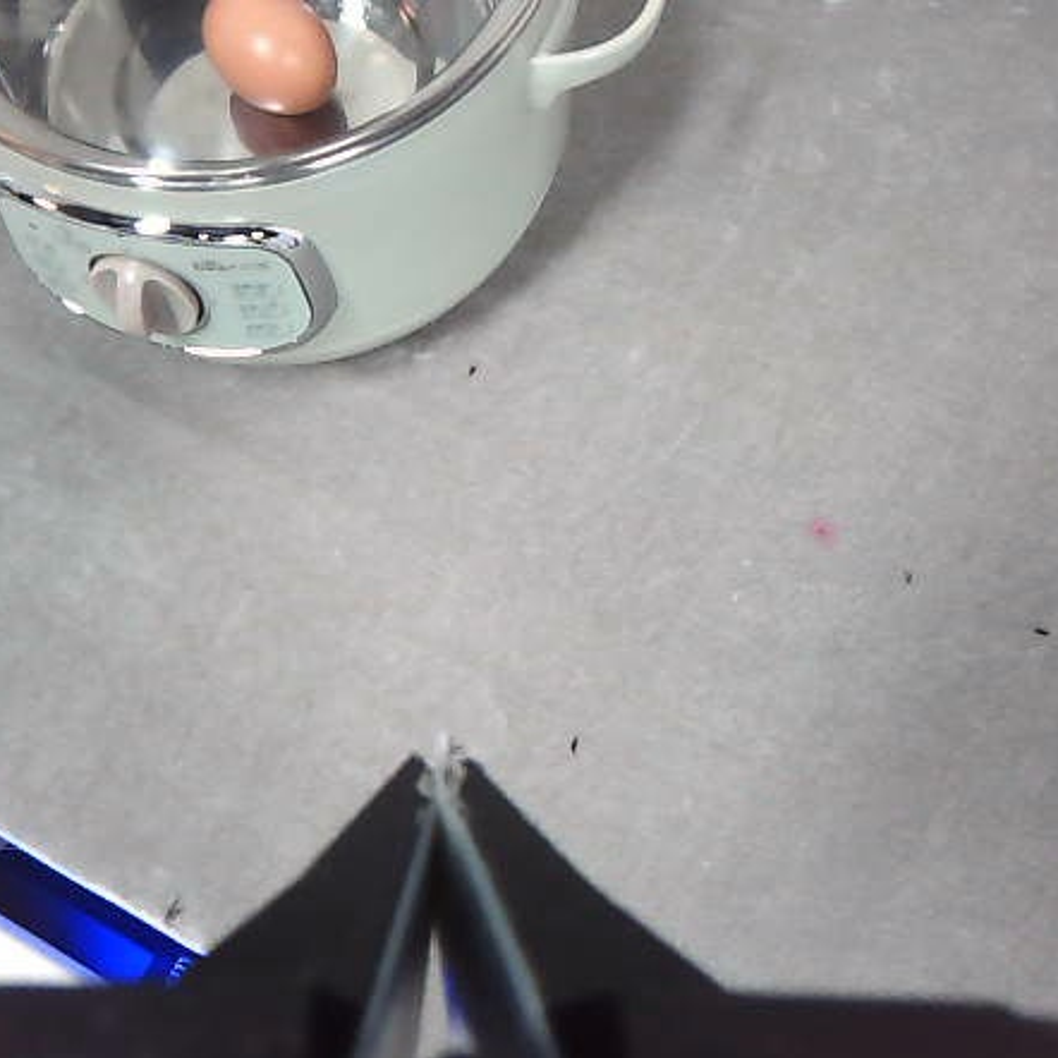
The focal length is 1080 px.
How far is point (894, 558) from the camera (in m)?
0.429
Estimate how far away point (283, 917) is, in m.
0.089
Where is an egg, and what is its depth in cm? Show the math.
Position in the image: (269, 46)
Edges: (209, 57), (336, 57)
Size in pixels = 336 - 209 = 127 px
Actual size: about 4.9 cm
Distance = focal length * actual size / size in pixels = 1080 * 4.9 / 127 = 41.7 cm
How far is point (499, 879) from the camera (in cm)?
9.7
